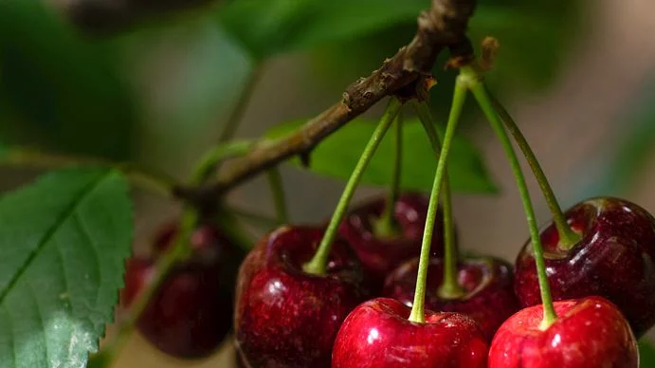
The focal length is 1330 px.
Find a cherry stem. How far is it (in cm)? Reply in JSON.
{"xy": [518, 181], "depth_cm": 18.5}
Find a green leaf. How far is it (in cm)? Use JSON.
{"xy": [383, 160], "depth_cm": 24.0}
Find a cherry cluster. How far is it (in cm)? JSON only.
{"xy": [423, 316], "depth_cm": 18.0}
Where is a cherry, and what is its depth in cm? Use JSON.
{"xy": [294, 309], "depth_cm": 19.3}
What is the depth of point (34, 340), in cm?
20.8
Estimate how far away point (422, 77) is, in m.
0.184
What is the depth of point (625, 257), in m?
0.184
